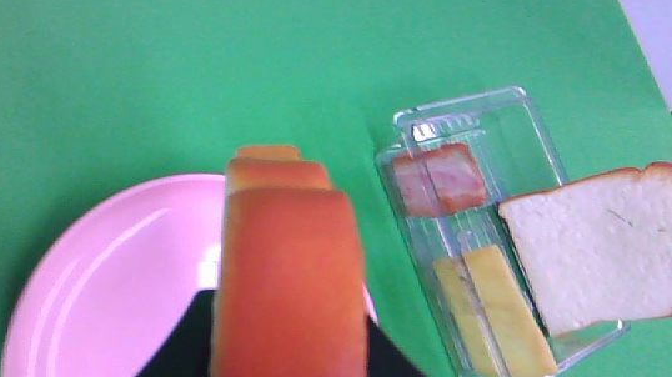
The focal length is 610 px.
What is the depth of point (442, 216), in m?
0.404
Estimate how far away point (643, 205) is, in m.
0.414
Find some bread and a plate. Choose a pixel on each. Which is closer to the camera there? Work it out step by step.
Bread: at (592, 237), depth ≈ 44.0 cm
Plate: at (110, 291), depth ≈ 32.8 cm
Comparison: 32.8 < 44.0
Closer: plate
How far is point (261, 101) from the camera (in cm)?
42.7
